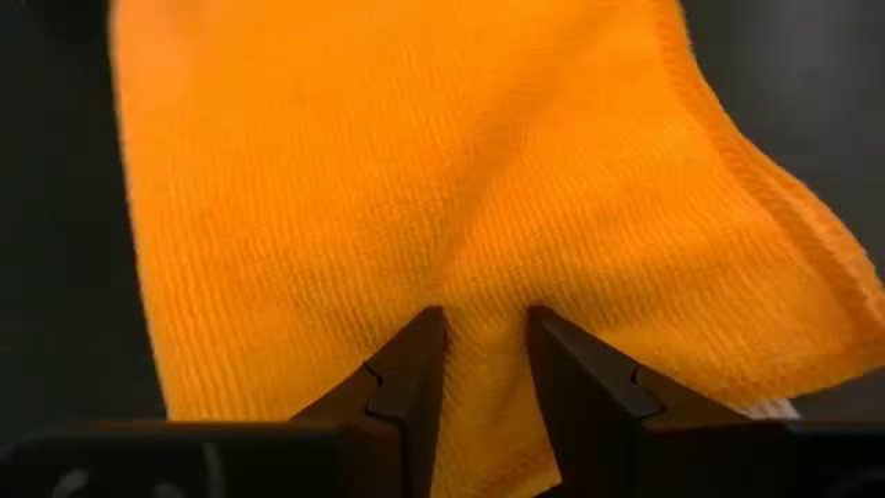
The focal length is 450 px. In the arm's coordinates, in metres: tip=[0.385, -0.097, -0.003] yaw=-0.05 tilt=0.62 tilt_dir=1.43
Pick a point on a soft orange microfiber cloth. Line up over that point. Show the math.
Soft orange microfiber cloth: at (474, 157)
Spot straight below the gripper: (487, 330)
Gap right in the picture ≈ -0.004 m
Gap up in the picture ≈ 0.042 m
Picture right, in the arm's axes = (cos(yaw), sin(yaw)) = (cos(-0.05), sin(-0.05)) = (0.999, -0.050)
Picture up, in the arm's axes = (-sin(yaw), cos(yaw)) = (0.050, 0.999)
Move = gap right × picture right + gap up × picture up = -0.004 × (0.999, -0.050) + 0.042 × (0.050, 0.999) = (-0.002, 0.042) m
Target = tip + move = (0.385, -0.097) + (-0.002, 0.042) = (0.383, -0.055) m
Distance to move = √((-0.002)² + 0.042²) = 0.042 m
Lined up to begin with (within 0.02 m)? 0.042 ≥ 0.02, so no
